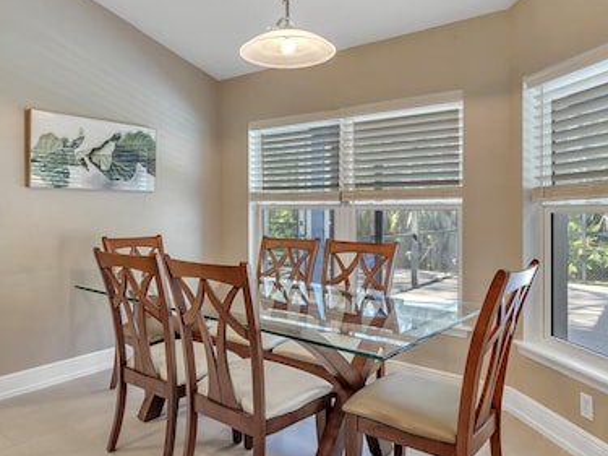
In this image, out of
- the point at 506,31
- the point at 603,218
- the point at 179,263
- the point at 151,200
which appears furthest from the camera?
the point at 151,200

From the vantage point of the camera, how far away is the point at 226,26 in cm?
349

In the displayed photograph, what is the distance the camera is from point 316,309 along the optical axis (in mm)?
2507

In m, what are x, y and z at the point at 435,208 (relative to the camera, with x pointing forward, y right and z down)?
(3.44, 0.87, -0.14)

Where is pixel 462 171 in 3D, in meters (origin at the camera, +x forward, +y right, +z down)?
(3.29, 1.01, -0.38)

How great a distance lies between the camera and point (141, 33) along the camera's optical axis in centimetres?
368

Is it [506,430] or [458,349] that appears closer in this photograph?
[506,430]

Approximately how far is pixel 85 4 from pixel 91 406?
2.75m

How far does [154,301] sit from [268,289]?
930 mm

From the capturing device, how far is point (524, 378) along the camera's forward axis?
301 cm

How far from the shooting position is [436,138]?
11.1ft

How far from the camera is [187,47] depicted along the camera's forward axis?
3.88m

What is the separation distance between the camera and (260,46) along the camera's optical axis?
217 cm

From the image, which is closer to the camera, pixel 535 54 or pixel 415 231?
pixel 535 54

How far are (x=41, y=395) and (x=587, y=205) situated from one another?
3.37 m

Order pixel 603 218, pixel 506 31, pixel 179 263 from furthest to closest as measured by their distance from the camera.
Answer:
1. pixel 506 31
2. pixel 603 218
3. pixel 179 263

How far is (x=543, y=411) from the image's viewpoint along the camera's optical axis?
9.27 ft

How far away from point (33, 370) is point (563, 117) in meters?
3.57

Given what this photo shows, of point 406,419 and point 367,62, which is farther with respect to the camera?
point 367,62

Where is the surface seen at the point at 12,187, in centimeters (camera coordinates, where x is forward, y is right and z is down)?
(293, -191, -26)

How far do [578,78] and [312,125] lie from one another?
1887mm

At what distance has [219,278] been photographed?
1778 millimetres

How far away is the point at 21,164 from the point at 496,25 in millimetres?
3154
